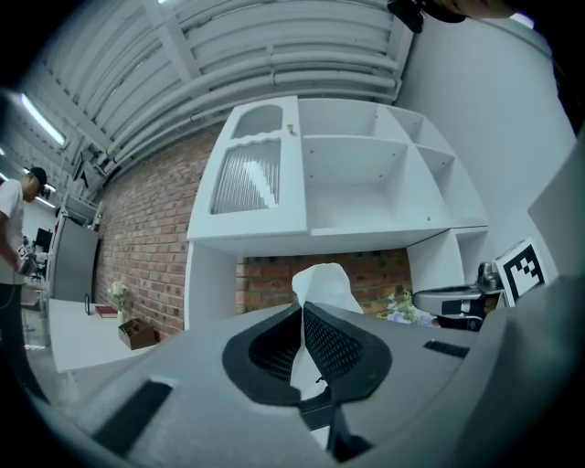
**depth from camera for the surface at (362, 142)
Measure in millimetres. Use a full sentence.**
In camera coordinates, the surface at (362, 142) has a depth of 375 mm.

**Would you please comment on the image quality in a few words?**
Fisheye distortion, dark corners, slightly soft focus.

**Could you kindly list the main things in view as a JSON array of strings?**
["gripper jaws", "white cabinet with shelves", "brick wall", "white thin material", "black-and-white square marker", "flowers", "brown box", "white table", "person in a dark cap", "ceiling pipes", "ceiling light"]

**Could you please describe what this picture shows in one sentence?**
A wide fisheye view from a gripper shows its dark jaws around something white and thin, in front of a white cabinet with open shelves and a brick wall, with a person standing at the left.

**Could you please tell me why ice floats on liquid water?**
Ice floats because water expands as it freezes, making ice less dense than liquid water.

